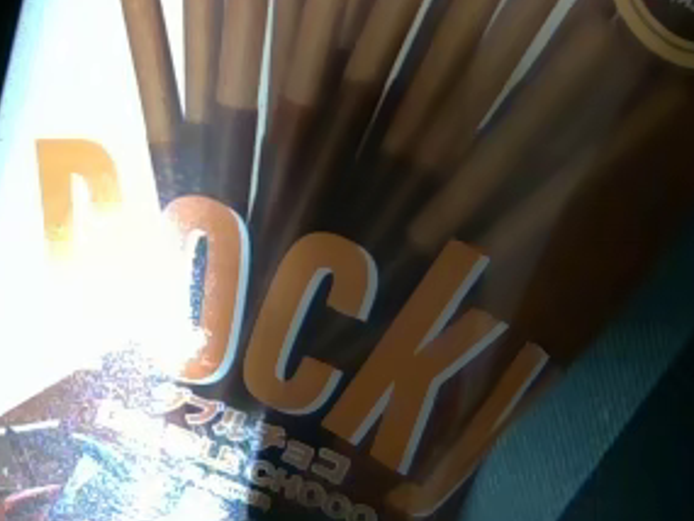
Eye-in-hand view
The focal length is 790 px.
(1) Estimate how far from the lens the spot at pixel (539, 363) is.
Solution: Approx. 9.4 centimeters.
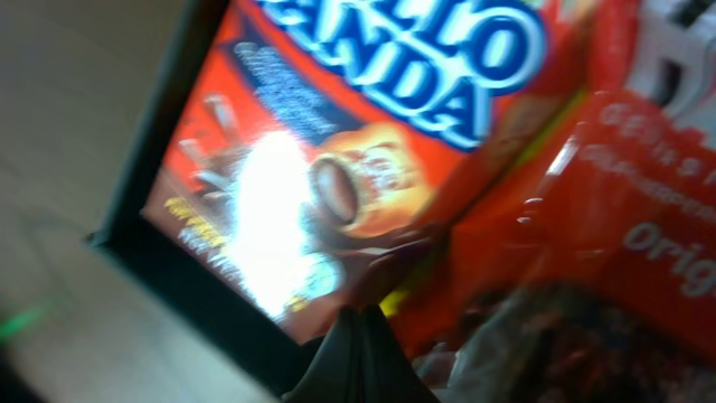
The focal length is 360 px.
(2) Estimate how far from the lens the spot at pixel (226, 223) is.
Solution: Approx. 9.0 centimeters.
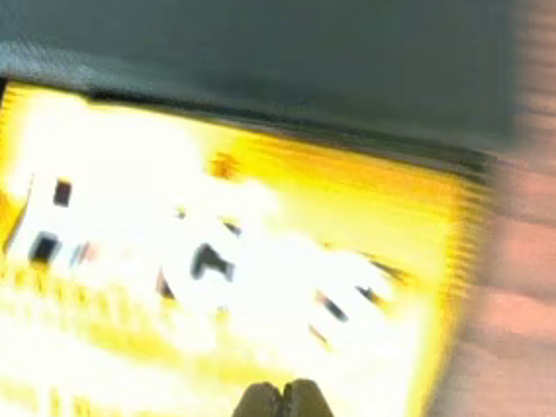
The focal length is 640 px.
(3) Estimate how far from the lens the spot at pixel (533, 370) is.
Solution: Approx. 22.3 centimeters.
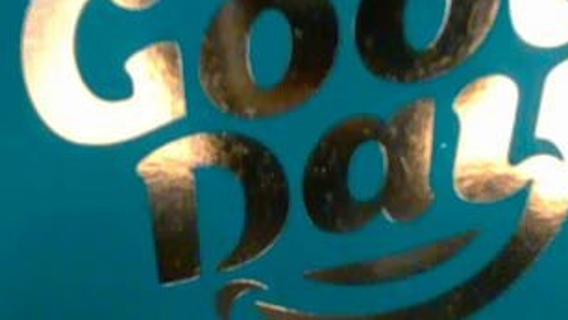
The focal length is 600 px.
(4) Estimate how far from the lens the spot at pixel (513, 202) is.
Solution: Approx. 4.5 centimeters.
